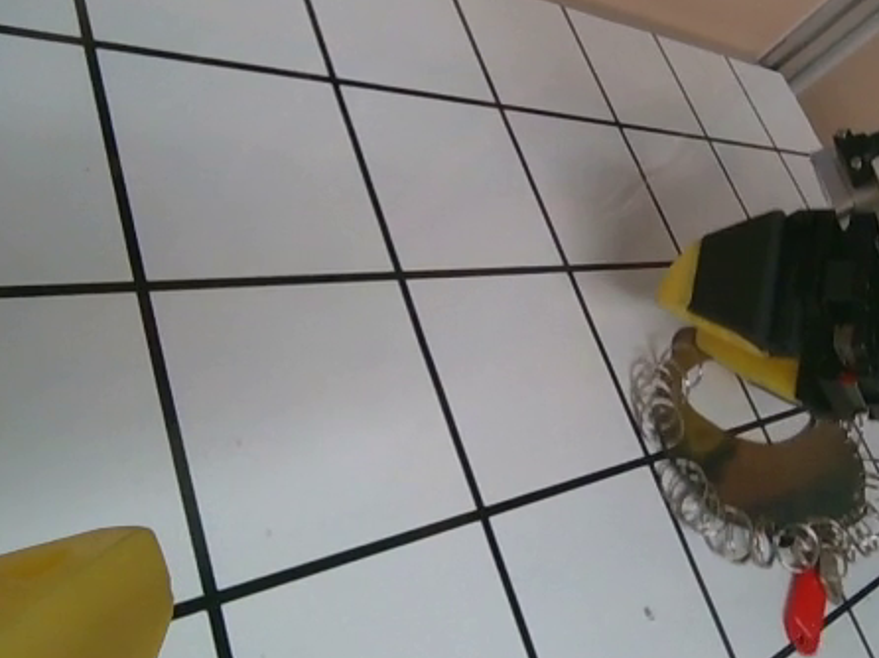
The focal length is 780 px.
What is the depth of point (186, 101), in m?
0.295
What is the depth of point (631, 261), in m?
0.427
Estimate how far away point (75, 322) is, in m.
0.232
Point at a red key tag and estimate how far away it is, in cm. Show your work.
Position in the image: (809, 601)
Edges: (798, 651), (813, 568)
Size in pixels = sqrt((813 - 798)^2 + (651 - 568)^2) = 84 px
Physical size ≈ 4.1 cm
Depth = focal length * physical size / size in pixels = 780 * 4.1 / 84 = 38.1 cm
